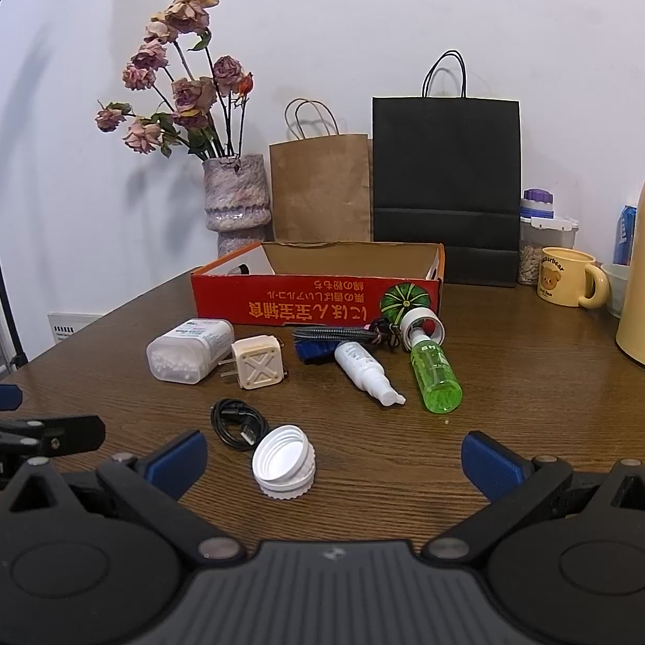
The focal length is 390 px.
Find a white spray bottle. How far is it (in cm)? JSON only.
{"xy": [368, 373], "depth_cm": 33.6}
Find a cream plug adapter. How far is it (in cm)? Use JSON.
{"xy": [256, 361], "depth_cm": 35.4}
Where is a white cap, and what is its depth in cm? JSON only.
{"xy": [285, 461], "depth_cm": 23.3}
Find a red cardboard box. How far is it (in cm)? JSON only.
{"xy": [314, 298], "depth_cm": 46.7}
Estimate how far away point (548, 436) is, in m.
0.27
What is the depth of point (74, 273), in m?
1.04
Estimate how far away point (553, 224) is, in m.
0.56
